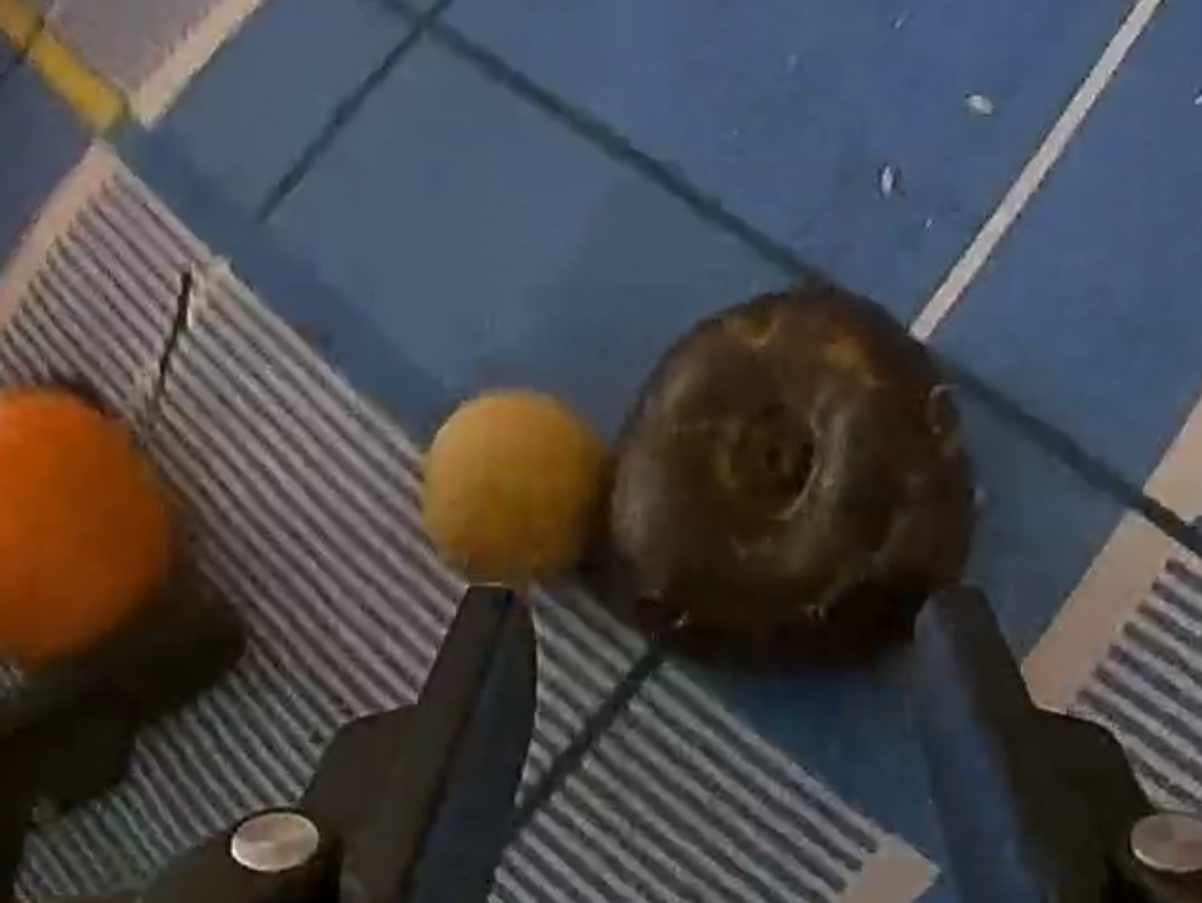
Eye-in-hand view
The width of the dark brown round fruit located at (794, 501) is 0.040 meters.
